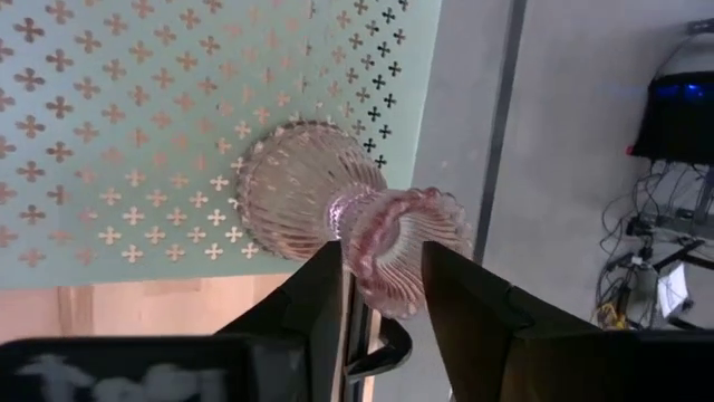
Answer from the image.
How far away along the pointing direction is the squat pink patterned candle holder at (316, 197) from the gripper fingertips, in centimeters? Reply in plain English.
The along-axis distance from the fingertips to the squat pink patterned candle holder at (316, 197) works out to 4.2 centimeters.

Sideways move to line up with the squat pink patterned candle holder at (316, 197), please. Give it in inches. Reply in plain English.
For the fingers to line up with the squat pink patterned candle holder at (316, 197), the hand should shift 1.0 inches left.

